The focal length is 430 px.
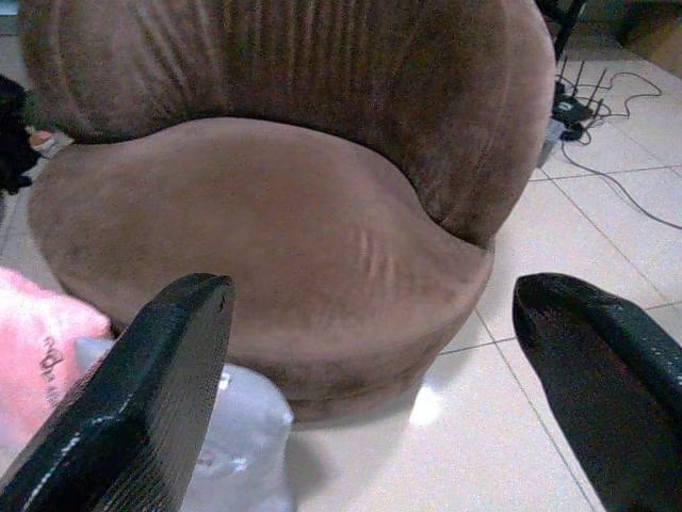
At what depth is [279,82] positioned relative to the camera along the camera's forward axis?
83.4 centimetres

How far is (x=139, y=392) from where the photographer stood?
6.0 centimetres

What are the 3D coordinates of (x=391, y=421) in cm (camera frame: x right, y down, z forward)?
(10.6, 32.9, 84.3)

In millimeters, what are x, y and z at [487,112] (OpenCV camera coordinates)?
(207, -192, 595)

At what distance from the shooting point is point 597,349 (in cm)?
7.3

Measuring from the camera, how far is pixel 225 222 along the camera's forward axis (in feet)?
2.058

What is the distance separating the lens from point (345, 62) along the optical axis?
786 mm

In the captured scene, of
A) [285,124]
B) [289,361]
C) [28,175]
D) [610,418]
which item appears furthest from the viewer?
[28,175]

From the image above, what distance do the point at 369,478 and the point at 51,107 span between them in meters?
0.833

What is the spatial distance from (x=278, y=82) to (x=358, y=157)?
211 millimetres

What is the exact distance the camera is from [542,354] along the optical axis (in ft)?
0.304

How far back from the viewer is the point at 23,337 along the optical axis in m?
0.540

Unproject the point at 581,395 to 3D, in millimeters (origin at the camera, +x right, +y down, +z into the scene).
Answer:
(45, 26, 80)

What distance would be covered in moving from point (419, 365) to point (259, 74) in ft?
1.988

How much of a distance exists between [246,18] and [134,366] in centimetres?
85.7

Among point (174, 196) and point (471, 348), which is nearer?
point (174, 196)

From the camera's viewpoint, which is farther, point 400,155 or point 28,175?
point 28,175

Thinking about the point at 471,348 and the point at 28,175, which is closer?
the point at 471,348

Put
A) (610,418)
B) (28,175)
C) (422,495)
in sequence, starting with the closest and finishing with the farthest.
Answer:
(610,418) < (422,495) < (28,175)

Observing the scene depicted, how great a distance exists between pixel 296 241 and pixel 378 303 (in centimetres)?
14.5

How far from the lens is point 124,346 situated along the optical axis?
0.219 ft

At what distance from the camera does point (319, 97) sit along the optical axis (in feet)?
2.735

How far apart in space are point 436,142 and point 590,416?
0.647 m
